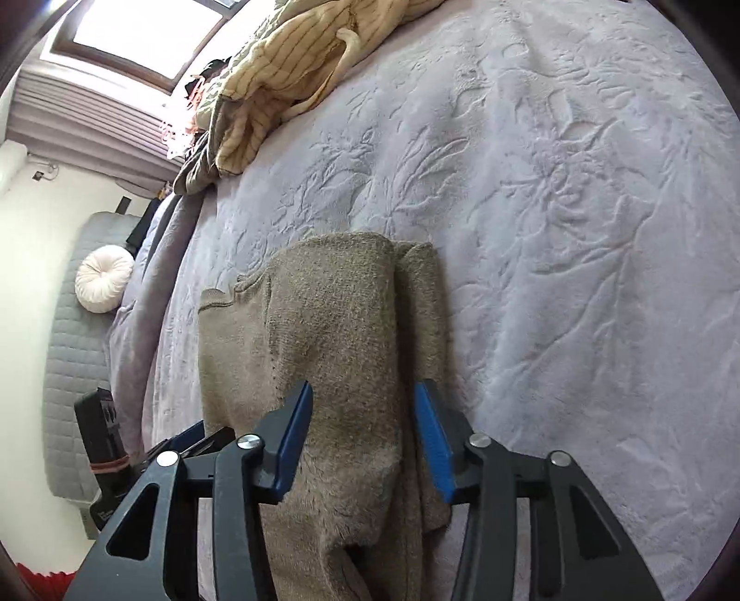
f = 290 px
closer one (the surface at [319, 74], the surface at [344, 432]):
the surface at [344, 432]
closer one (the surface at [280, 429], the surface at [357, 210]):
the surface at [280, 429]
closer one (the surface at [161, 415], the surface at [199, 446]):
the surface at [199, 446]
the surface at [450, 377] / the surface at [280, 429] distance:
85 mm
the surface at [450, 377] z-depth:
134 mm
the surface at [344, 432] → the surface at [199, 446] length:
142 mm
